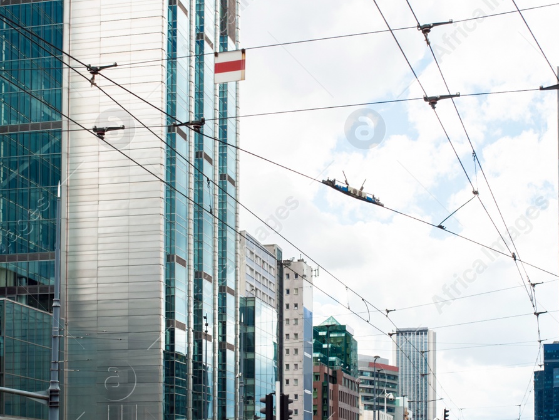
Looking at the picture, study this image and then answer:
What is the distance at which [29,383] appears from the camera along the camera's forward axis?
73.6 m

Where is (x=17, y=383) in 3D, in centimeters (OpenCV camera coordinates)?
(-1973, 1305, 7243)

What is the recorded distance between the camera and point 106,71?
79.0 m

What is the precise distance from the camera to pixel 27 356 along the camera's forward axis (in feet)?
244

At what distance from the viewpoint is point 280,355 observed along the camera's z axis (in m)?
39.8

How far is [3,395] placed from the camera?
71.1 m

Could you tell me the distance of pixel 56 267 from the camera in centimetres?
3719

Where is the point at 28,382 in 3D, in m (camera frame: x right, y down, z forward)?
(-19.18, 13.17, 73.64)

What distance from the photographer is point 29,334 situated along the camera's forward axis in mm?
74919

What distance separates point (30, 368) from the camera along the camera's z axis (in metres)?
74.3

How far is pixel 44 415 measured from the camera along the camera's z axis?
7535 cm
